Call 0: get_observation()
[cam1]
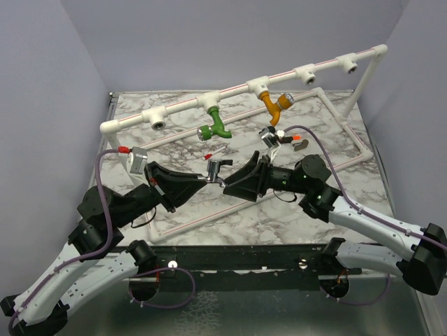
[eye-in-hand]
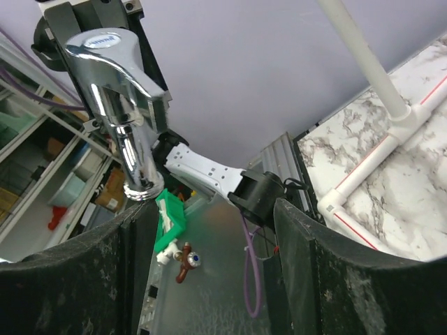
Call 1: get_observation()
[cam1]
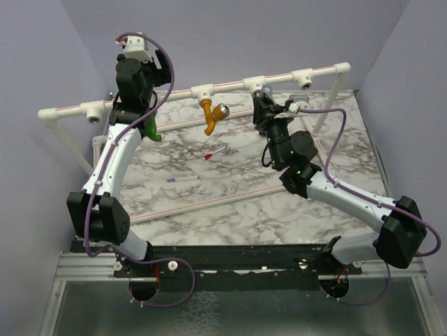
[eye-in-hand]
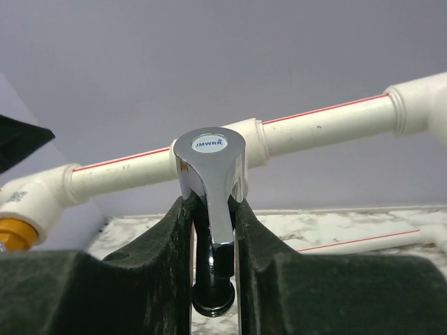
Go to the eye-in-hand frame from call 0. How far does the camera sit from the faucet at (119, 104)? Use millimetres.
120 millimeters
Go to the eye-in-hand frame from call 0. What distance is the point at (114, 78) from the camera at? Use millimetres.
101 millimeters
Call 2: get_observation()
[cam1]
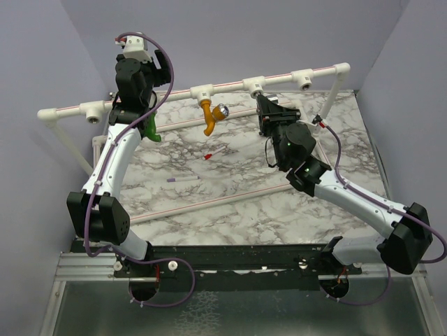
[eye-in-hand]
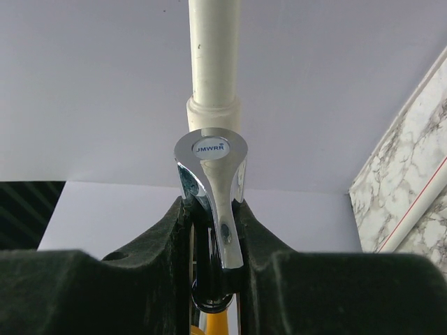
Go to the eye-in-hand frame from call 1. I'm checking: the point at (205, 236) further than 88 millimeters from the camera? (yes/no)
yes
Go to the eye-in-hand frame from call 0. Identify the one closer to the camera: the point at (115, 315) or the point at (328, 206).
the point at (115, 315)
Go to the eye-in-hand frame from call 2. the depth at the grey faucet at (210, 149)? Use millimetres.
112 millimeters
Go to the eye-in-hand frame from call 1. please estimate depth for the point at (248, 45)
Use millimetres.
475 millimeters
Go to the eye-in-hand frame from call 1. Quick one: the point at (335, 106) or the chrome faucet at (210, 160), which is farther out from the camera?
the point at (335, 106)
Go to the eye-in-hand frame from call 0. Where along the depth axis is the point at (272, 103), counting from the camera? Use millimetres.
692 millimeters
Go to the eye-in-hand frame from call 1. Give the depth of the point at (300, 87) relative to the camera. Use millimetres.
494 millimeters
